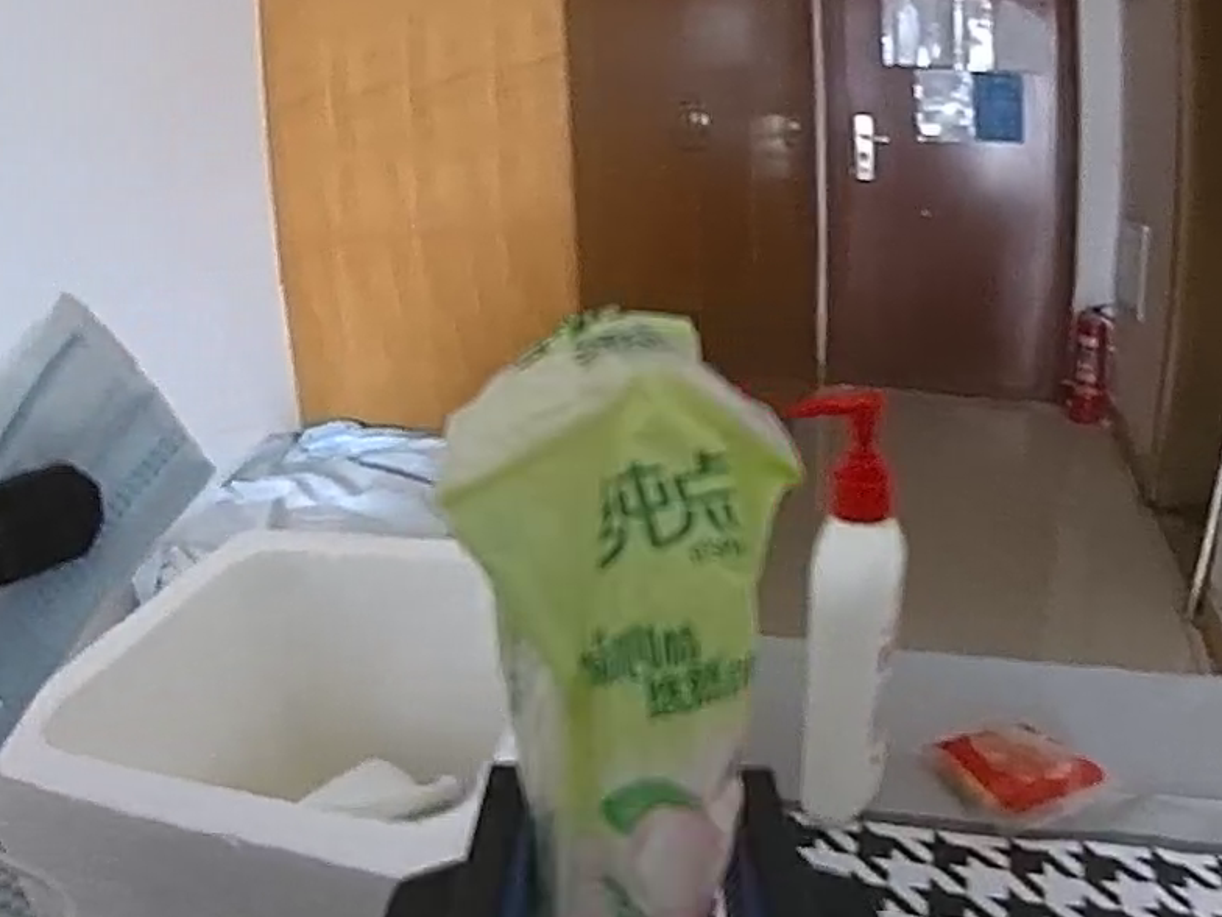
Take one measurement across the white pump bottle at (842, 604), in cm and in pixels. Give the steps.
Actual span ~ 4.1 cm
Endpoints: (808, 604), (902, 604)
Apparent span = 902 - 808 = 94 px
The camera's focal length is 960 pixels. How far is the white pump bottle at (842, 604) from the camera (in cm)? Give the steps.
Depth = focal length * actual span / apparent span = 960 * 4.1 / 94 = 41.9 cm
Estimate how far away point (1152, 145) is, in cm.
255.2
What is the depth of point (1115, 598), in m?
2.149
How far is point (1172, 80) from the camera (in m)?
2.222
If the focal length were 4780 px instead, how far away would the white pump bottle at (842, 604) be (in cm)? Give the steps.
Depth = focal length * actual span / apparent span = 4780 * 4.1 / 94 = 208.5 cm
